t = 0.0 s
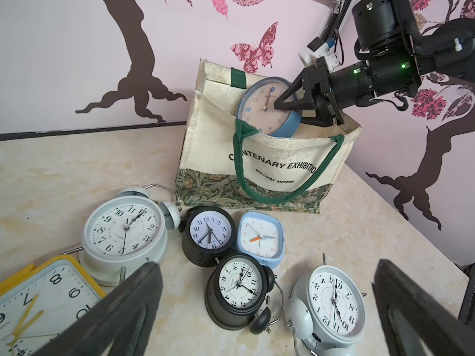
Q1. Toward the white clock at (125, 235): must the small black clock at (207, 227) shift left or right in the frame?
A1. left

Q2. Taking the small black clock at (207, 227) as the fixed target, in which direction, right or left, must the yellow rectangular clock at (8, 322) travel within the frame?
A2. right

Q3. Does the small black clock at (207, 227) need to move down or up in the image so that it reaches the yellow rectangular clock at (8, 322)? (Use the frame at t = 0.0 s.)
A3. down

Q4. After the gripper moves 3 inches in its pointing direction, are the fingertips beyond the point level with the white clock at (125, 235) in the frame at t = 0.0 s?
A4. no

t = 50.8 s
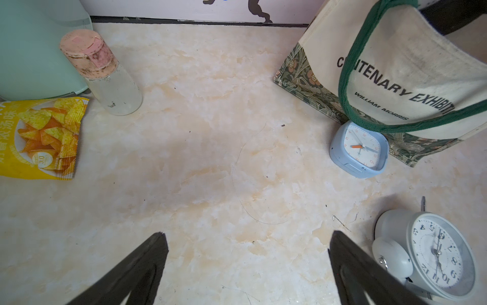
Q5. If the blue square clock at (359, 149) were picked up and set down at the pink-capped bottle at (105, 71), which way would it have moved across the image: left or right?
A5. left

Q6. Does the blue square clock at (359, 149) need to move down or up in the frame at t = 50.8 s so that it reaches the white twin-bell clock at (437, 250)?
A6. down

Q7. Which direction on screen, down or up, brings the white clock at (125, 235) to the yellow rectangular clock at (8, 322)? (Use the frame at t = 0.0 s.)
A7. down

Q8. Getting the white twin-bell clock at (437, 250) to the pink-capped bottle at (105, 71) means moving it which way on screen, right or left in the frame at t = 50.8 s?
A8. left

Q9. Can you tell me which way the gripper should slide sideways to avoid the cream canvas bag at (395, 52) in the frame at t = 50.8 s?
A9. left

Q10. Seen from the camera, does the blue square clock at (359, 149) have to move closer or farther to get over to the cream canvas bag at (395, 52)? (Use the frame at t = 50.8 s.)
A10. closer

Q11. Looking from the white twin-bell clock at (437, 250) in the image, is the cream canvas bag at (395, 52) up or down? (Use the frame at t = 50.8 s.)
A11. up

